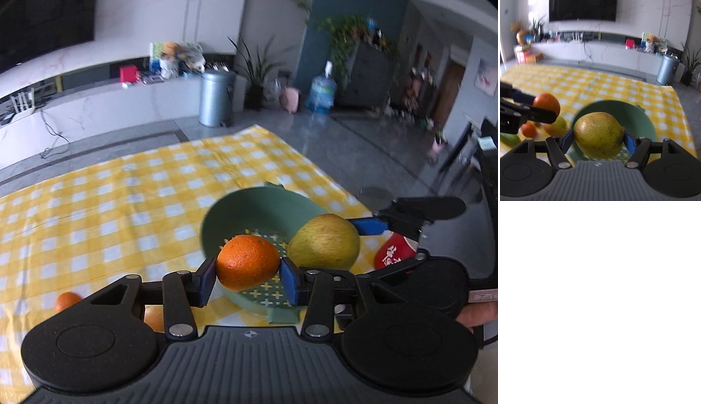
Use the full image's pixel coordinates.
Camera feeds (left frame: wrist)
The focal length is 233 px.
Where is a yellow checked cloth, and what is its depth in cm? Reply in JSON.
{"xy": [109, 198], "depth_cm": 39.4}
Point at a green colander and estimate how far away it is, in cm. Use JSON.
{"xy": [249, 208], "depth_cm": 36.4}
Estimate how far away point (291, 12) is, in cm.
164.9
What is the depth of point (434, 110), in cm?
351.4
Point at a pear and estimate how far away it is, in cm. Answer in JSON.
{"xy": [324, 242], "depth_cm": 17.1}
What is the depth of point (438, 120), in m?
3.522
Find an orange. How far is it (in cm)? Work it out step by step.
Location: (247, 261)
Opposite edges: (238, 235), (255, 286)
Apparent size = sqrt((255 - 238)**2 + (286 - 235)**2) = 54 px
Physical size ~ 3.4 cm
Distance from the camera = focal length * physical size / apparent size = 233 * 3.4 / 54 = 14.7 cm
